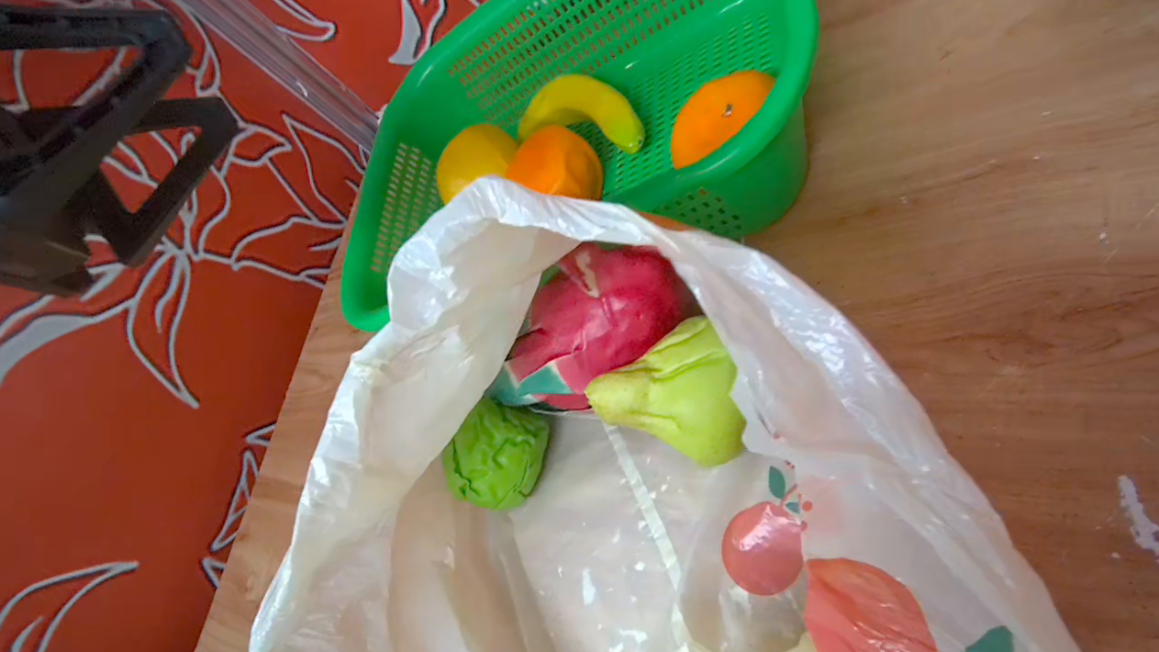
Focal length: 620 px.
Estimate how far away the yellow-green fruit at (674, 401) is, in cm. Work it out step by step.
Real span ~ 6.2 cm
Edge pixels: (645, 355), (715, 464)
Span in pixels = sqrt((715 - 645)**2 + (464 - 355)**2) = 130 px
Distance = focal length * real span / span in pixels = 620 * 6.2 / 130 = 29.6 cm
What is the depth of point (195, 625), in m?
0.675
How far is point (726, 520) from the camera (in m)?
0.329
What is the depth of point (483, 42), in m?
0.524
